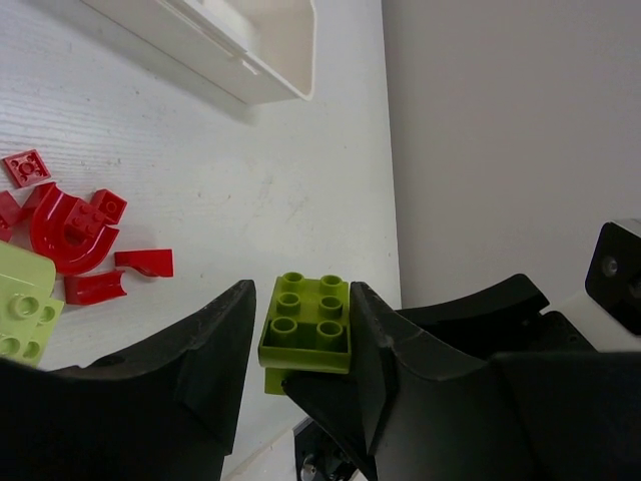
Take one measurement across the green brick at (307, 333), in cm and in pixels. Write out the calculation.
Physical size ≈ 3.2 cm
Opposite edges: (262, 333), (350, 333)
Size in the image = 350 - 262 = 88 px
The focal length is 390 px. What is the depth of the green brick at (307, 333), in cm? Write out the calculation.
Distance = focal length · physical size / size in the image = 390 · 3.2 / 88 = 14.2 cm
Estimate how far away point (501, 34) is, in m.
0.61
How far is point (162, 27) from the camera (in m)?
0.25
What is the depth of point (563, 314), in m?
0.18
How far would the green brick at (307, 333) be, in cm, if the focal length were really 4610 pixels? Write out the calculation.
Distance = focal length · physical size / size in the image = 4610 · 3.2 / 88 = 167.6 cm
